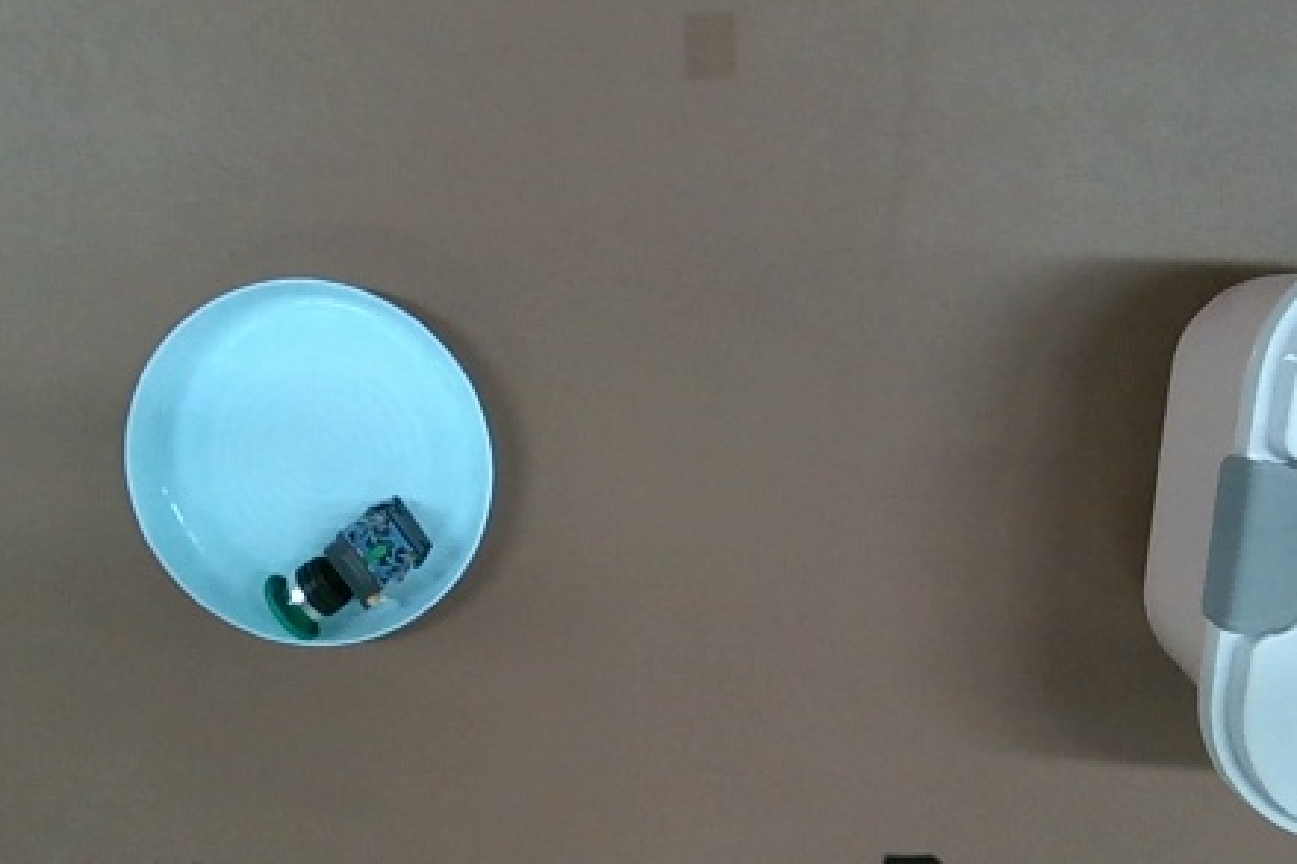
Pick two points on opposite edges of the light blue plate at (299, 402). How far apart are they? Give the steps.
True span ≈ 18.4 cm
Edge pixels: (125, 462), (490, 462)
Span in pixels = 490 - 125 = 365 px
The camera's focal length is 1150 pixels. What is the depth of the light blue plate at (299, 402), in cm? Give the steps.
Depth = focal length × true span / span in pixels = 1150 × 18.4 / 365 = 58.0 cm
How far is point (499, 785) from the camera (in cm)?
60.7
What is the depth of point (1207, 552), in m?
0.43
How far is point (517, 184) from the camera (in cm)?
55.1
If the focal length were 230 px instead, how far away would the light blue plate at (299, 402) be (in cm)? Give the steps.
Depth = focal length × true span / span in pixels = 230 × 18.4 / 365 = 11.6 cm
